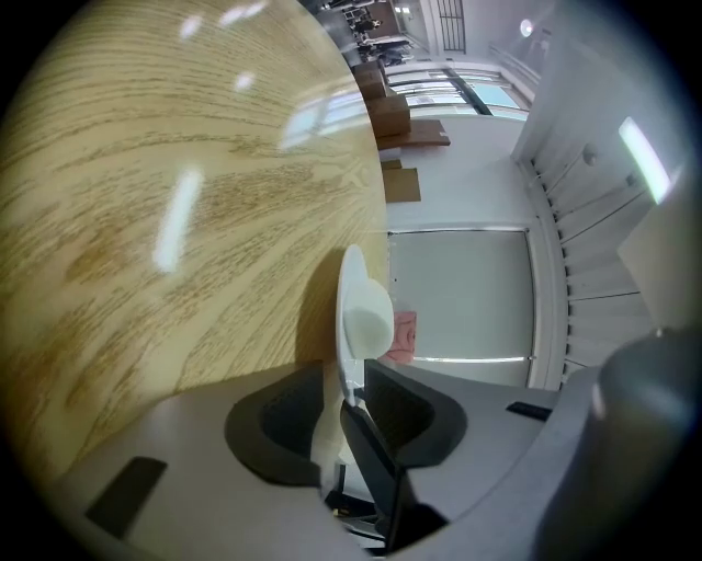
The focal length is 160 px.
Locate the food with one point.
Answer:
(371, 319)

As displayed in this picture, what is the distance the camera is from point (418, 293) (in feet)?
6.444

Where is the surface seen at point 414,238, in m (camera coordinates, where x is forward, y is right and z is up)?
(2.056, 0.874, 0.582)

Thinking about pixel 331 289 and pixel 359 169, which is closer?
pixel 331 289

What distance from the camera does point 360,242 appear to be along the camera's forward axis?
0.677 feet

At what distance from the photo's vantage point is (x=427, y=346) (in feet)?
6.129

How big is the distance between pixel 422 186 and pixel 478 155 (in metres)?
1.083

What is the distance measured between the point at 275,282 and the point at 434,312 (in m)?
2.140

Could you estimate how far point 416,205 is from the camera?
195.0 cm

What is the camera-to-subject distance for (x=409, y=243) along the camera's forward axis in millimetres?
2067

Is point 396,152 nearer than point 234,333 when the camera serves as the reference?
No

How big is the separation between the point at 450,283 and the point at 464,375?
117.6 cm

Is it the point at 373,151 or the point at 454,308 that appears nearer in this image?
the point at 373,151

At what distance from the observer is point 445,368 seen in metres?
1.751

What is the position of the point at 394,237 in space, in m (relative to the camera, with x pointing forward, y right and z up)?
(2.148, 0.630, 0.611)

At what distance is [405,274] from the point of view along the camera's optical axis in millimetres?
2043

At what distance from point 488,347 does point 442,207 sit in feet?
6.032

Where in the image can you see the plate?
(349, 295)

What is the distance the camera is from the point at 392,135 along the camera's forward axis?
187.1 centimetres
